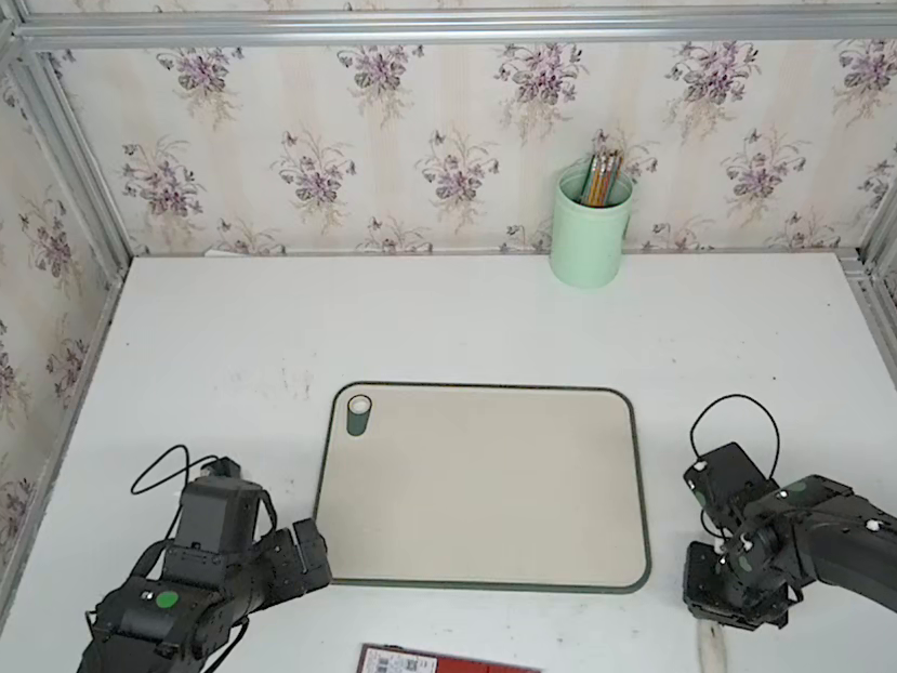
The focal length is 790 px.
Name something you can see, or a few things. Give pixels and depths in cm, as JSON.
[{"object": "mint green utensil cup", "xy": [588, 240], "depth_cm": 114.0}, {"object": "wooden chopsticks in cup", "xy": [603, 168], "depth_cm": 110.6}]
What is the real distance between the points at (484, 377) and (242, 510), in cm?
48.2
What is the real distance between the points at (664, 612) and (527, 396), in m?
0.320
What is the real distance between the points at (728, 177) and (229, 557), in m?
0.894
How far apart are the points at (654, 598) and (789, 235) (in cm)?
66.4
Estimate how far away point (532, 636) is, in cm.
86.1
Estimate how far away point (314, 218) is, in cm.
122.3
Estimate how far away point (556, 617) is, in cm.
87.9
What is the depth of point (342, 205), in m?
1.205
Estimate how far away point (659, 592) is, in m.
0.900
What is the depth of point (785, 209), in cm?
122.7
